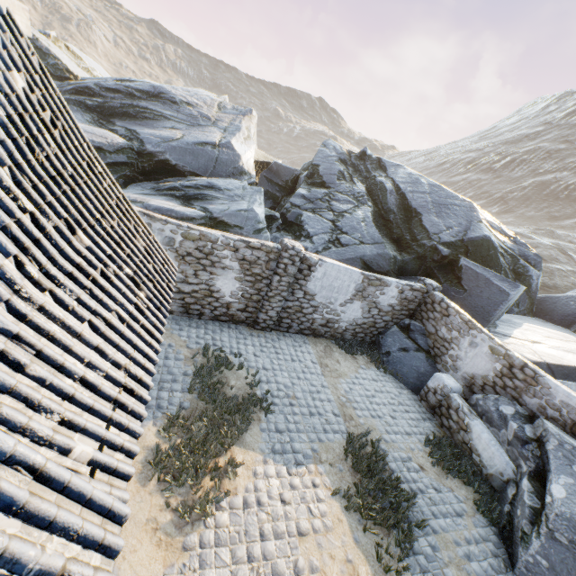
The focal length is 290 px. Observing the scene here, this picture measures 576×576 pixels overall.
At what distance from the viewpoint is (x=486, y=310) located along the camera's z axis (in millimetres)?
11797

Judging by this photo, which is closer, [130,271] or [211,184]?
[130,271]

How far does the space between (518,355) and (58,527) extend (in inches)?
410

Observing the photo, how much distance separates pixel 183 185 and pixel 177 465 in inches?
460

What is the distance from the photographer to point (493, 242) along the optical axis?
45.2 ft

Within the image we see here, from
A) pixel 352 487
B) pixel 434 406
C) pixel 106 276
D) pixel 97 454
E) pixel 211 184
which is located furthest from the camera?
pixel 211 184

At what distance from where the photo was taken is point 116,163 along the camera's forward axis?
44.9 feet

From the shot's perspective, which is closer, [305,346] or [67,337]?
[67,337]

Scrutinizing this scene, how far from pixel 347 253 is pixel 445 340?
5.01m

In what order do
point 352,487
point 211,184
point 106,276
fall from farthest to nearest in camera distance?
point 211,184 > point 352,487 > point 106,276

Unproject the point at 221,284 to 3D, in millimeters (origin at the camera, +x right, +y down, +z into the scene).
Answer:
(-2064, -98, 8984)

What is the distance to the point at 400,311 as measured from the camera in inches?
446

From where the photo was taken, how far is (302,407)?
7695 millimetres

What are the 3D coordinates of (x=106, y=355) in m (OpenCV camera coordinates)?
(-1.76, 0.66, 2.79)

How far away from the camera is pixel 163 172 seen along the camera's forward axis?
15.1 m

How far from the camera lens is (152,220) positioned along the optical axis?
25.0ft

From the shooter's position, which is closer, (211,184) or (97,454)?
(97,454)

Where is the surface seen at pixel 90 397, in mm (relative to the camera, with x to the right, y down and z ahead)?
(-1669, 924, 2434)

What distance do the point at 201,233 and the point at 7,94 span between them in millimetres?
5154

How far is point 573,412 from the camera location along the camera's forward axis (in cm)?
700

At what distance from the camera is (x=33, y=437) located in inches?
73.9

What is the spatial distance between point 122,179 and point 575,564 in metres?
19.6

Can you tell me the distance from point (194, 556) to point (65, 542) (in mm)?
3772
